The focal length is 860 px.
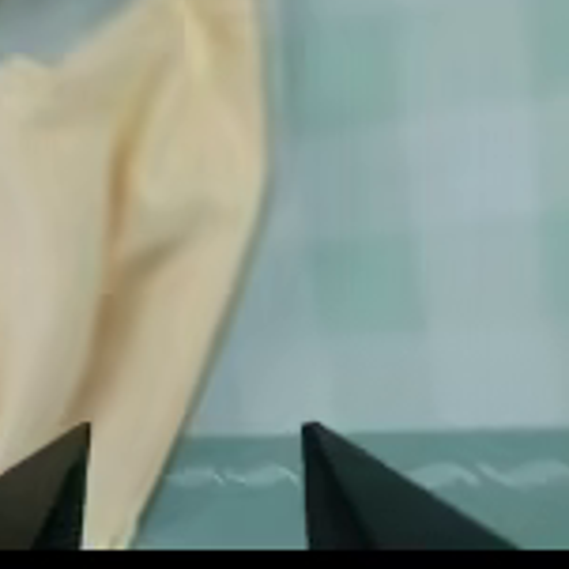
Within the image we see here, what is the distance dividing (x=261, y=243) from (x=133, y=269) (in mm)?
51

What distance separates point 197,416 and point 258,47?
15.6 centimetres

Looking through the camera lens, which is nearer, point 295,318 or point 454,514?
point 454,514

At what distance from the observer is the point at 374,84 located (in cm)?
29.7

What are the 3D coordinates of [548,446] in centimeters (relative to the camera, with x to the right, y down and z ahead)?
(9.0, 5.6, 31.1)

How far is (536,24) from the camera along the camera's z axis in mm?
273

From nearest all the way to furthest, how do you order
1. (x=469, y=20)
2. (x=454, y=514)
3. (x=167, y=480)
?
(x=454, y=514) → (x=469, y=20) → (x=167, y=480)

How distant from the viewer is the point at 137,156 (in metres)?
0.319

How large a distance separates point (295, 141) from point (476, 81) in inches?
2.59

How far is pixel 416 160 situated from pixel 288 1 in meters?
0.070

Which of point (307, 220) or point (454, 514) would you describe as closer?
point (454, 514)

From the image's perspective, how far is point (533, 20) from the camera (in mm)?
273

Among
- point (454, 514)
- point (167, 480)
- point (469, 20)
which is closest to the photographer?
point (454, 514)

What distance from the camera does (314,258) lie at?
0.325 metres

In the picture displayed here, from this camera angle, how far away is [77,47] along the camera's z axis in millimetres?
334

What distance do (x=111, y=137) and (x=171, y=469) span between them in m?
0.154

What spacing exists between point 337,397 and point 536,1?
156mm

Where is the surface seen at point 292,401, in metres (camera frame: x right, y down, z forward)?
(0.003, 0.047, 0.348)

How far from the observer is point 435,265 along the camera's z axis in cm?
30.9

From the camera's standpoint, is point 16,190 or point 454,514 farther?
point 16,190

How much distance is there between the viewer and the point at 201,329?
1.118ft

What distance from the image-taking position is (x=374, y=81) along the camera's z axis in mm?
297

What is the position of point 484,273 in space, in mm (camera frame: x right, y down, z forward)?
(67, -4, 303)
